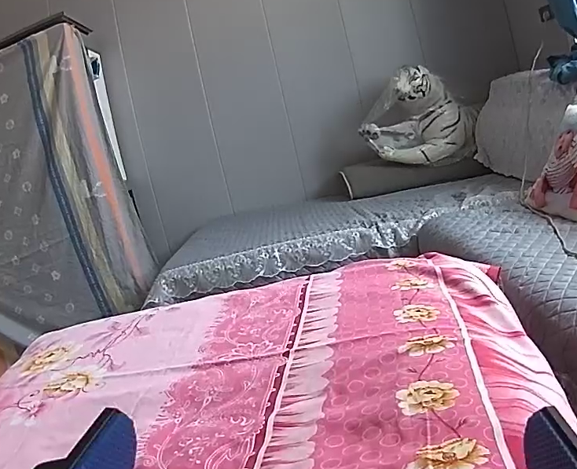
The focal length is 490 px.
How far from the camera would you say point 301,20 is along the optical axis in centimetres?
240.2

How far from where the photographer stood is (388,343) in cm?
46.0

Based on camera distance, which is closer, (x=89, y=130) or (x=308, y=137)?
(x=89, y=130)

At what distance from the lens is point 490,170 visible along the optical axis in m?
2.243

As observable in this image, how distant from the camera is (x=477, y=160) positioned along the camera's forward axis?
227.1 cm

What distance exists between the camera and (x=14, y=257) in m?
2.049

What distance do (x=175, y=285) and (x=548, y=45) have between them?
208.5cm

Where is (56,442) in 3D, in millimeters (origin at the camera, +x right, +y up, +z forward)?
(-249, -212, 434)

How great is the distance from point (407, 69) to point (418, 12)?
1.697 ft

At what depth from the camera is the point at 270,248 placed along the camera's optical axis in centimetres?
166.3

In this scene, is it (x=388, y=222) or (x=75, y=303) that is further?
(x=75, y=303)

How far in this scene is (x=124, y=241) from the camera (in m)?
2.100

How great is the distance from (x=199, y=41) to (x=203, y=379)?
228.3cm

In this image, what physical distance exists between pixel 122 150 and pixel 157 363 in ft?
7.076

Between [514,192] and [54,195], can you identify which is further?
[54,195]

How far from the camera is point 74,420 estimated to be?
472mm

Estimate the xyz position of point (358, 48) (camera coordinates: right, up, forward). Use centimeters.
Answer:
(35.4, 100.0, 243.4)

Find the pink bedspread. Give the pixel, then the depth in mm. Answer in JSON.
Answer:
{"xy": [332, 391], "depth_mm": 413}
